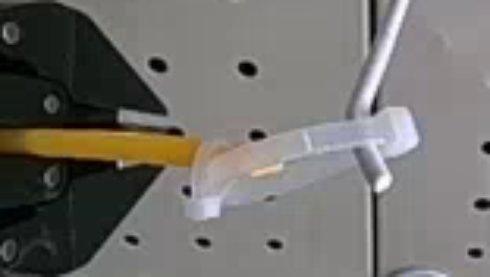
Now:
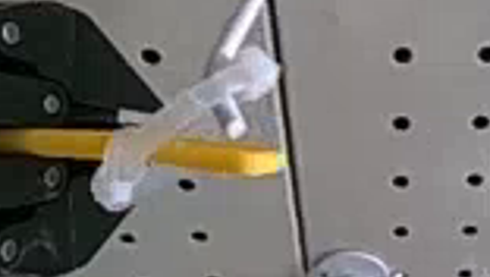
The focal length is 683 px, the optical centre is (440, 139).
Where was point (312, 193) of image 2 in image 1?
[390, 211]
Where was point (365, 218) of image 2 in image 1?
[441, 238]
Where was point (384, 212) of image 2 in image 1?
[461, 233]
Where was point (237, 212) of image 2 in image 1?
[314, 225]
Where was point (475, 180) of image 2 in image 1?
out of view
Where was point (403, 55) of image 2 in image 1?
out of view
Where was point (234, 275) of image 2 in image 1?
out of view
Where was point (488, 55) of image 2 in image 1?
out of view
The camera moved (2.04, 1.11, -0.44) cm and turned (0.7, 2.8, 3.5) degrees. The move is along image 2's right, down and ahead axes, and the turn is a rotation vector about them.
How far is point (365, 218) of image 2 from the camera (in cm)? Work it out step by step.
In image 1: (441, 238)
Lens distortion: small
Corrected for the turn = (441, 238) rotated by (-0.7, -2.8, -3.5) degrees = (414, 247)
Shift in x = 414 - 365 = 49 px
Pixels from centre = 414 - 440 = -26 px
Depth = (focal length × move right - pixels from centre × move ahead) / shift = (683 × 2.04 - (-26) × (-0.44)) / 49 = (1393.32 - 11.44) / 49 = 1381.88 / 49 = 28.2 cm
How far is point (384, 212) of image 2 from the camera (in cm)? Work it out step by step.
In image 1: (461, 233)
Lens distortion: small
Corrected for the turn = (461, 233) rotated by (-0.7, -2.8, -3.5) degrees = (434, 241)
Shift in x = 434 - 384 = 50 px
Pixels from centre = 434 - 440 = -6 px
Depth = (focal length × move right - pixels from centre × move ahead) / shift = (683 × 2.04 - (-6) × (-0.44)) / 50 = (1393.32 - 2.64) / 50 = 1390.68 / 50 = 27.8 cm
